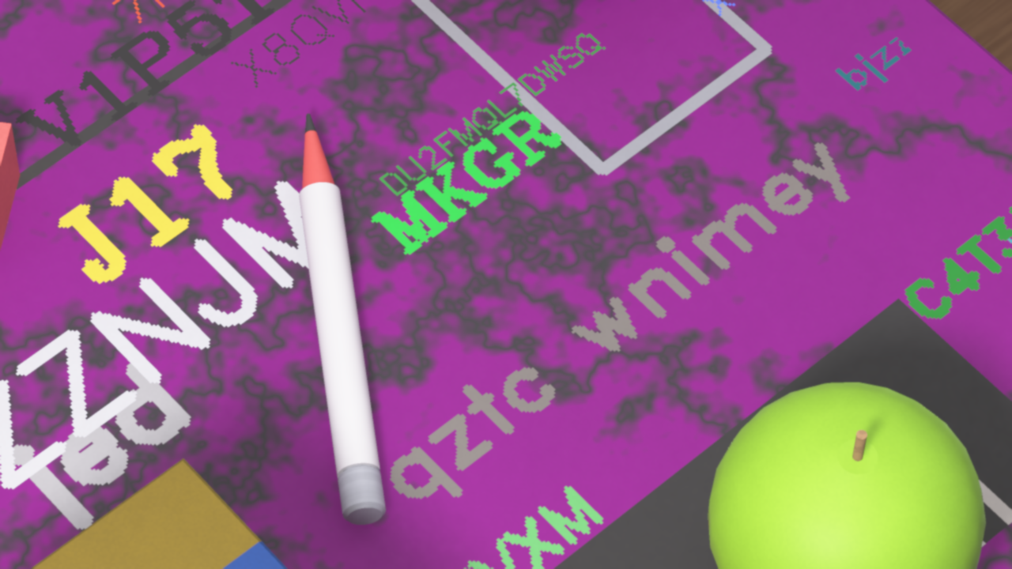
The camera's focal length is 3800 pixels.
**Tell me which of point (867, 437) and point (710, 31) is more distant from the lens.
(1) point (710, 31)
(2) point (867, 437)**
(1) point (710, 31)

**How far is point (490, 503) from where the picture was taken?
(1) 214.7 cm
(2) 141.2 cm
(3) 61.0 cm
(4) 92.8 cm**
(4) 92.8 cm

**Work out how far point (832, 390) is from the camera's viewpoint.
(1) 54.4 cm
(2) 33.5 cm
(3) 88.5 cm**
(3) 88.5 cm

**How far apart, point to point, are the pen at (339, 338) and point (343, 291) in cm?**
1.4 cm

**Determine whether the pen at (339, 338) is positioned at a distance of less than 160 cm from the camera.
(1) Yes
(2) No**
(1) Yes

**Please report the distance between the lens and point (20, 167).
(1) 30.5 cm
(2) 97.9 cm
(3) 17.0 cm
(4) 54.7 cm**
(2) 97.9 cm

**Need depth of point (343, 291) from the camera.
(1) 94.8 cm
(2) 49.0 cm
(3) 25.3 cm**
(1) 94.8 cm

